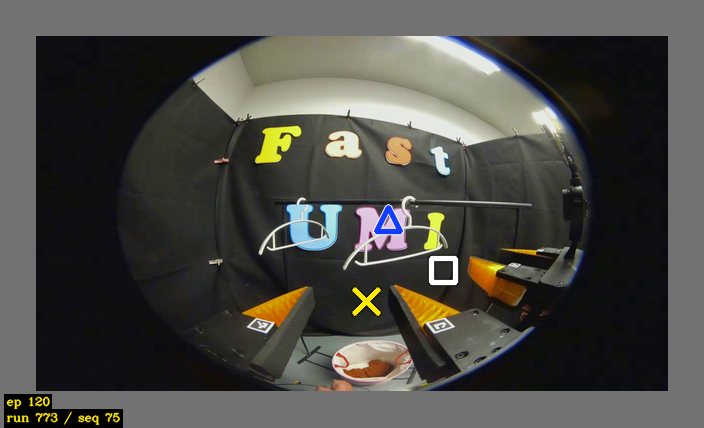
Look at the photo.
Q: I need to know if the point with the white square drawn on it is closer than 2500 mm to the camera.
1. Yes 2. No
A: 1
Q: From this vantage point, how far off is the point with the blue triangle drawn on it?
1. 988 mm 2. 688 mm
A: 1
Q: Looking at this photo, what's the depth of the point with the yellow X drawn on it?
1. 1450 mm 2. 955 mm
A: 2
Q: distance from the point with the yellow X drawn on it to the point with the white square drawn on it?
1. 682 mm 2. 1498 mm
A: 1
